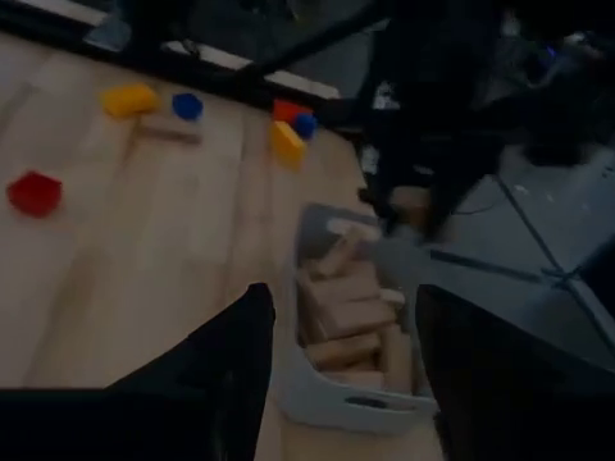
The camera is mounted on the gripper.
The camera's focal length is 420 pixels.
### If your gaze crosses the photo side to side and lands on the small wooden block located at <331, 354> later than the red block located at <35, 191>, which edge is it heading toward, left or right?
right

### If you pan a magnifier upward starting at the photo's bottom edge, which of the small wooden block located at <331, 354> or the red block located at <35, 191> does it pass over first?
the small wooden block

### Would the left-right distance between the small wooden block located at <331, 354> and the red block located at <35, 191> start shrinking if the small wooden block located at <331, 354> rolled toward the right of the picture?
no

